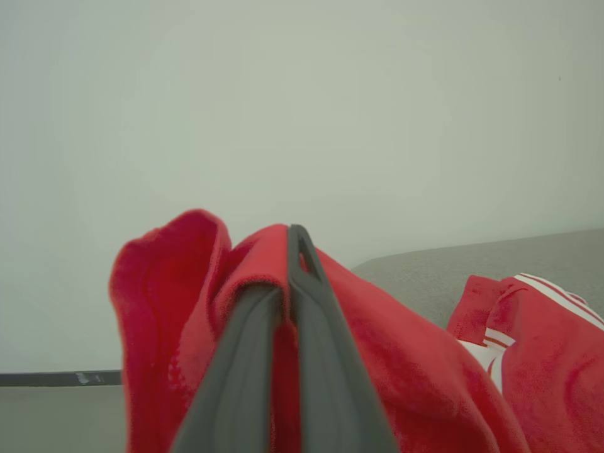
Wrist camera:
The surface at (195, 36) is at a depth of 16.8in.
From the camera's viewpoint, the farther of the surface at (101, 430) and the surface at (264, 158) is the surface at (101, 430).
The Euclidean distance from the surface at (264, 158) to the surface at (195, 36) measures 8.1in.
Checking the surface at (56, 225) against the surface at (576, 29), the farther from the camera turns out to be the surface at (56, 225).
